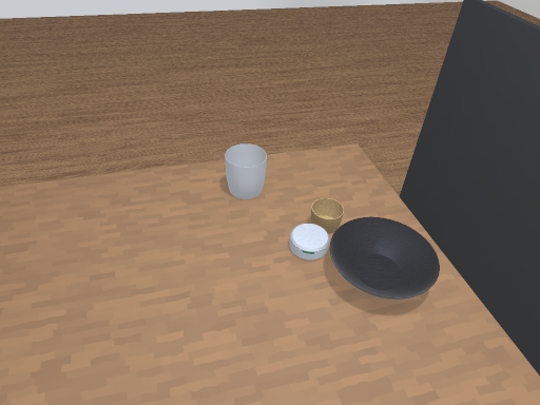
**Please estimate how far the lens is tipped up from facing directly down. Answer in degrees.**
49 deg

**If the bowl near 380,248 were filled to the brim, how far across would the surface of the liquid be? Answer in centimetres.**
21.6 cm

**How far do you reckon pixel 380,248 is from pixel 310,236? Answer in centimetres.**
15.8 cm

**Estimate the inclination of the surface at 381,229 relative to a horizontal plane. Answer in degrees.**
45 deg

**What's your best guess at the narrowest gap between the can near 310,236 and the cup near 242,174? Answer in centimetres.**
15.5 cm

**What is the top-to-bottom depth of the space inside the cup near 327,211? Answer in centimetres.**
4.9 cm

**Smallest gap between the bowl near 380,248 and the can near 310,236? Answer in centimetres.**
1.9 cm

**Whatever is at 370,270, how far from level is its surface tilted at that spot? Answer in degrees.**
0 deg

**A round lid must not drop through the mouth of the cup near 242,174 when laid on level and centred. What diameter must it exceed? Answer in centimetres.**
9.8 cm

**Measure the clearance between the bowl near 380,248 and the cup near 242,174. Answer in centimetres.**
23.2 cm

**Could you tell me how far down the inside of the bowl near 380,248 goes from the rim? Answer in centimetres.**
5.4 cm

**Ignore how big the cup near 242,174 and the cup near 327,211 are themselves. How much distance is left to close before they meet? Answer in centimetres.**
14.3 cm

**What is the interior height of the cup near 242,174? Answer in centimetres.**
10.1 cm

